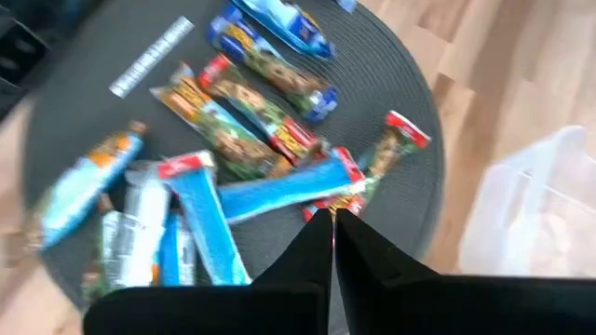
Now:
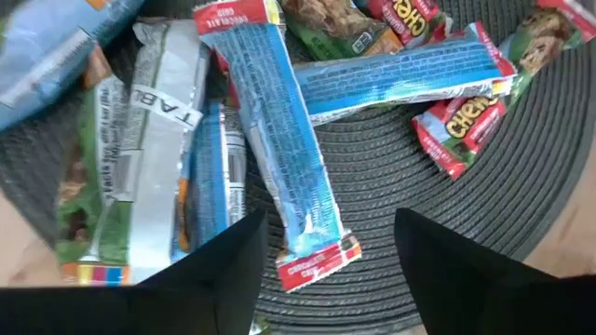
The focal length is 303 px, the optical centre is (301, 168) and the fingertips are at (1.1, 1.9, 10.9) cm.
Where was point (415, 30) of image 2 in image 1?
[301, 155]
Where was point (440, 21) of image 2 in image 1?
[317, 147]
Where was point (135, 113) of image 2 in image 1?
[125, 232]
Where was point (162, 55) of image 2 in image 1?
[140, 194]
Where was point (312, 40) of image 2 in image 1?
[234, 168]
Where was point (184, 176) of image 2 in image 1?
[156, 263]
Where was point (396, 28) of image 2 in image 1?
[288, 156]
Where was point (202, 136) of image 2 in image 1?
[167, 238]
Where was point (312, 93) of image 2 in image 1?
[233, 204]
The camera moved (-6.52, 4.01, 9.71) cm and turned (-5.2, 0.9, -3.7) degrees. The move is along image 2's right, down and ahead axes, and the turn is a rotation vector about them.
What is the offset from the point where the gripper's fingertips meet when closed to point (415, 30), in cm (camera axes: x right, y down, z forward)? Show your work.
In image 1: (301, 155)
Lens distortion: small
With the camera's turn undone = (301, 155) rotated by (5.2, -0.9, 3.7) degrees = (298, 127)
Disparity in x = 298 - 415 = -117 px
Pixels from centre = 298 - 301 = -3 px
Depth = (focal length * move right - pixels from centre * move ahead) / disparity = (303 * (-6.52) - (-3) * 9.71) / (-117) = (-1975.56 - (-29.13)) / (-117) = -1946.43 / (-117) = 16.6 cm
Right of the camera = (x - centre x) * depth / focal length = (415 - 301) * 16.6 / 303 = 6.2 cm
Down from the camera = (y - centre y) * depth / focal length = (30 - 168) * 16.6 / 303 = -7.6 cm
Offset = (right, down, depth) - fingertips = (6.2, -7.6, 16.6) - (1.1, 1.9, 10.9) = (5.1, -9.5, 5.7) cm
Between the fingers? no
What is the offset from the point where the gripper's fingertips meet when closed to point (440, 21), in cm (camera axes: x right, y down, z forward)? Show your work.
In image 1: (317, 147)
Lens distortion: small
With the camera's turn undone = (317, 147) rotated by (5.2, -0.9, 3.7) degrees = (315, 120)
Disparity in x = 315 - 440 = -125 px
Pixels from centre = 315 - 301 = 14 px
Depth = (focal length * move right - pixels from centre * move ahead) / disparity = (303 * (-6.52) - 14 * 9.71) / (-125) = (-1975.56 - 135.94) / (-125) = -2111.5 / (-125) = 16.9 cm
Right of the camera = (x - centre x) * depth / focal length = (440 - 301) * 16.9 / 303 = 7.8 cm
Down from the camera = (y - centre y) * depth / focal length = (21 - 168) * 16.9 / 303 = -8.2 cm
Offset = (right, down, depth) - fingertips = (7.8, -8.2, 16.9) - (1.1, 1.9, 10.9) = (6.7, -10.1, 6.0) cm
Between the fingers? no
